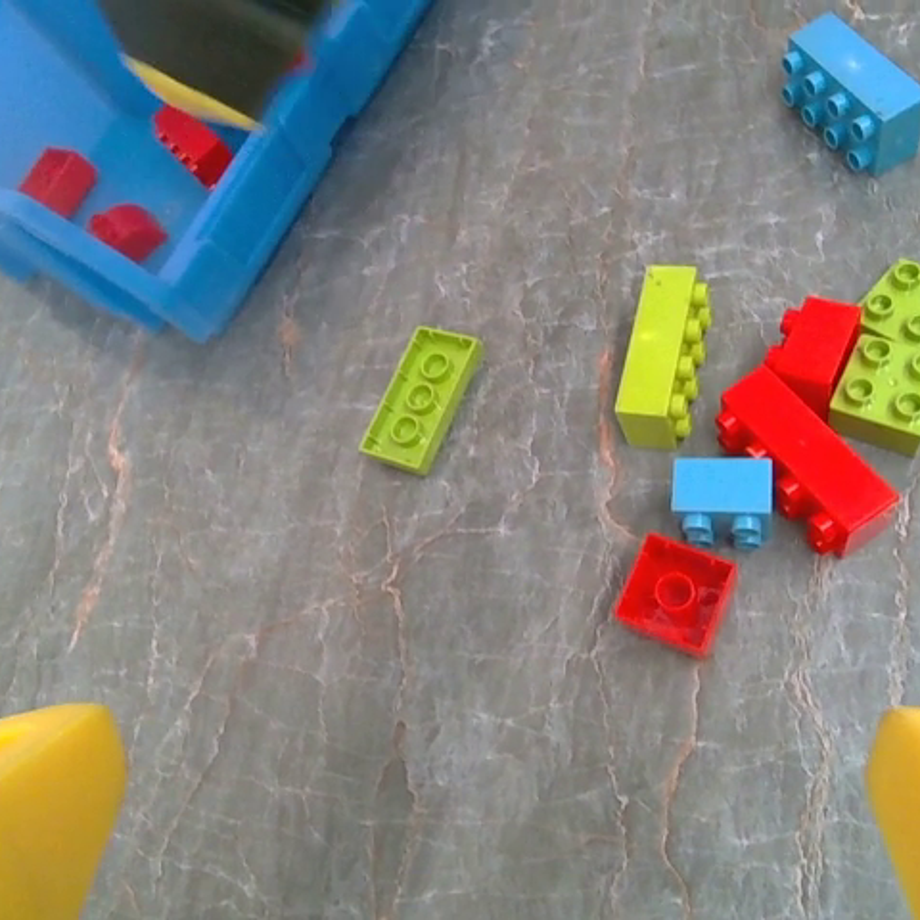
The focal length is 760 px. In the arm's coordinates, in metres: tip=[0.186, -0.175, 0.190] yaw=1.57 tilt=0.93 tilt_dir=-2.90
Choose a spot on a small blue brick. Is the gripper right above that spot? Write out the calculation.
Small blue brick: at (723, 495)
Going straight down, the gripper lands at: (665, 785)
Offset right in the image ≈ 0.032 m
Offset up in the image ≈ 0.087 m
Image right, in the arm's axes = (cos(yaw), sin(yaw)) = (cos(1.57), sin(1.57)) = (0.001, 1.000)
Image up, in the arm's axes = (-sin(yaw), cos(yaw)) = (-1.000, 0.001)
Move = offset right * image right + offset up * image up = 0.032 * (0.001, 1.000) + 0.087 * (-1.000, 0.001) = (-0.087, 0.032) m
Goal = tip + move = (0.186, -0.175) + (-0.087, 0.032) = (0.099, -0.143) m
Distance to move = sqrt((-0.087)^2 + 0.032^2) = 0.093 m
Lined up (within 0.02 m)? 0.093 >= 0.02, so no
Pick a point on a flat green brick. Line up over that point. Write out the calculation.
Flat green brick: at (422, 399)
Going straight down, the gripper lands at: (665, 785)
Offset right in the image ≈ -0.087 m
Offset up in the image ≈ 0.156 m
Image right, in the arm's axes = (cos(yaw), sin(yaw)) = (cos(1.57), sin(1.57)) = (0.001, 1.000)
Image up, in the arm's axes = (-sin(yaw), cos(yaw)) = (-1.000, 0.001)
Move = offset right * image right + offset up * image up = -0.087 * (0.001, 1.000) + 0.156 * (-1.000, 0.001) = (-0.156, -0.087) m
Goal = tip + move = (0.186, -0.175) + (-0.156, -0.087) = (0.030, -0.262) m
Distance to move = sqrt((-0.156)^2 + (-0.087)^2) = 0.179 m
Lined up to begin with (within 0.02 m)? 0.179 >= 0.02, so no
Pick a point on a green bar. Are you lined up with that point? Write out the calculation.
Green bar: at (662, 357)
Going straight down, the gripper lands at: (665, 785)
Offset right in the image ≈ 0.018 m
Offset up in the image ≈ 0.143 m
Image right, in the arm's axes = (cos(yaw), sin(yaw)) = (cos(1.57), sin(1.57)) = (0.001, 1.000)
Image up, in the arm's axes = (-sin(yaw), cos(yaw)) = (-1.000, 0.001)
Move = offset right * image right + offset up * image up = 0.018 * (0.001, 1.000) + 0.143 * (-1.000, 0.001) = (-0.143, 0.018) m
Goal = tip + move = (0.186, -0.175) + (-0.143, 0.018) = (0.043, -0.157) m
Distance to move = sqrt((-0.143)^2 + 0.018^2) = 0.144 m
Lined up (within 0.02 m)? 0.144 >= 0.02, so no
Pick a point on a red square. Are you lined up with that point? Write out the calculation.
Red square: at (677, 591)
Going straight down, the gripper lands at: (665, 785)
Offset right in the image ≈ 0.012 m
Offset up in the image ≈ 0.060 m
Image right, in the arm's axes = (cos(yaw), sin(yaw)) = (cos(1.57), sin(1.57)) = (0.001, 1.000)
Image up, in the arm's axes = (-sin(yaw), cos(yaw)) = (-1.000, 0.001)
Move = offset right * image right + offset up * image up = 0.012 * (0.001, 1.000) + 0.060 * (-1.000, 0.001) = (-0.060, 0.012) m
Goal = tip + move = (0.186, -0.175) + (-0.060, 0.012) = (0.126, -0.163) m
Distance to move = sqrt((-0.060)^2 + 0.012^2) = 0.061 m
Lined up (within 0.02 m)? 0.061 >= 0.02, so no
